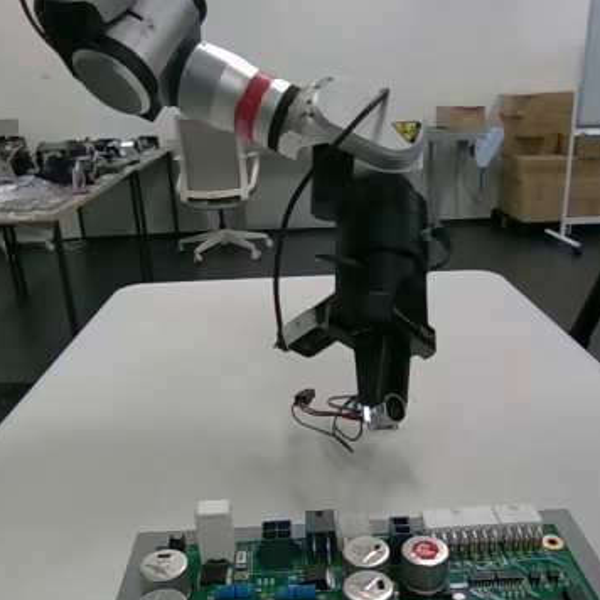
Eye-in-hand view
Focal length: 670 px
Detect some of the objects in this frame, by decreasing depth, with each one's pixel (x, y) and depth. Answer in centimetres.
cardboard box: [548, 144]; 486.4 cm
cardboard box: [457, 118]; 480.1 cm
cardboard box: [546, 125]; 479.2 cm
cardboard box: [535, 107]; 476.5 cm
white office chair: [216, 172]; 423.3 cm

